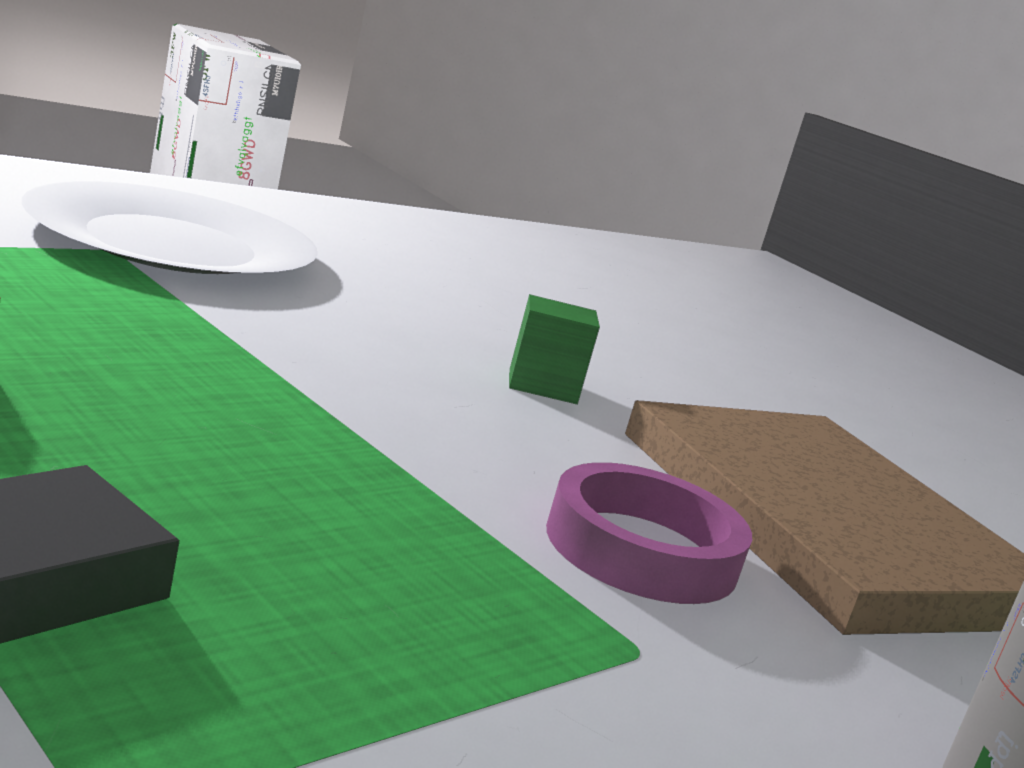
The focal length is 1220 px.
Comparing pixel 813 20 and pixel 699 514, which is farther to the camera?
pixel 813 20

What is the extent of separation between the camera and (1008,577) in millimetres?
620

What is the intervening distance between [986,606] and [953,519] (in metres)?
0.09

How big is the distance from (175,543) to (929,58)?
2.98m

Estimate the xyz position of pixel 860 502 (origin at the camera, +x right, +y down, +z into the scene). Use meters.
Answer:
(0.192, 0.065, 0.669)

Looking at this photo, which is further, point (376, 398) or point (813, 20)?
point (813, 20)

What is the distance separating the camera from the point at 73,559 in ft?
1.37

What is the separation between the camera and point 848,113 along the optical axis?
324.3cm

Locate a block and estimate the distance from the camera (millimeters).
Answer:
(553, 349), 766 millimeters

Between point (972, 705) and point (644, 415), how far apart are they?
309 mm

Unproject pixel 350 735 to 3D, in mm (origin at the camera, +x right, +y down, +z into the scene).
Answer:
(-54, 118, 407)

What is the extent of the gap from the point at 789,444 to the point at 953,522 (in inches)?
4.12

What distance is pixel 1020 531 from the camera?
0.76 m

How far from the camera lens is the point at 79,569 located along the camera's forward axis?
41.8 cm

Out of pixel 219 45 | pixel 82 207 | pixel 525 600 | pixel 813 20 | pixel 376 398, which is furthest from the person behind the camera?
pixel 813 20

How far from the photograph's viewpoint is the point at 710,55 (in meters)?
3.66

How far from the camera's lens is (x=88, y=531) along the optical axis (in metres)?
0.44

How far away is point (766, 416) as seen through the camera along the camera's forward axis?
0.77 metres
